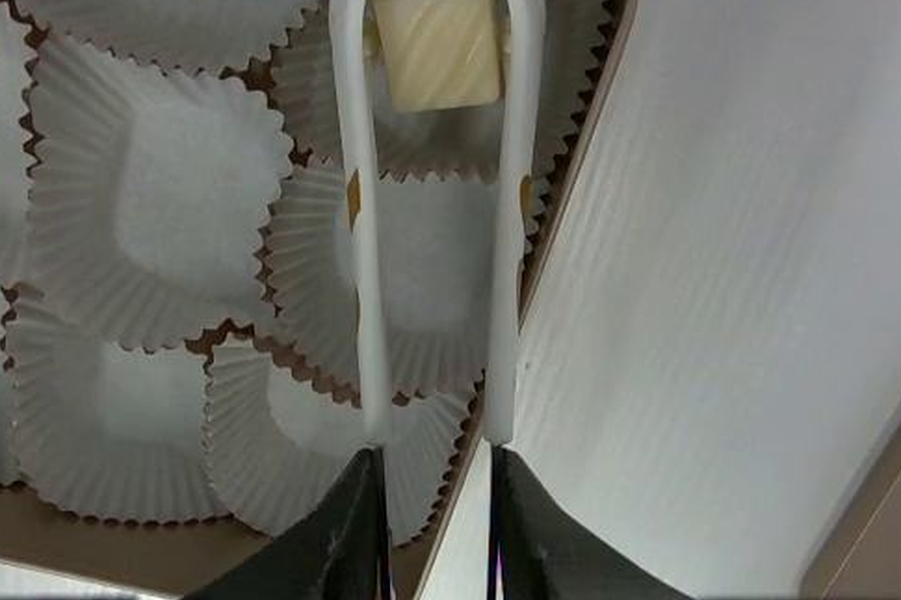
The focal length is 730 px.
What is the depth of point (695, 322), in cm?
22.1
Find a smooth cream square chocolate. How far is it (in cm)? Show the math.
Position in the image: (437, 26)
Edges: (381, 50), (499, 37)
Apparent size = √((499 − 381)² + (50 − 37)²) = 119 px
Actual size ≈ 2.3 cm
Depth = focal length × actual size ÷ apparent size = 730 × 2.3 ÷ 119 = 14.1 cm
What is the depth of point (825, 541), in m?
0.257
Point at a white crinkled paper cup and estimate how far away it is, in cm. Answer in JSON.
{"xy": [160, 171], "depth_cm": 19.7}
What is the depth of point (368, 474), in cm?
13.1
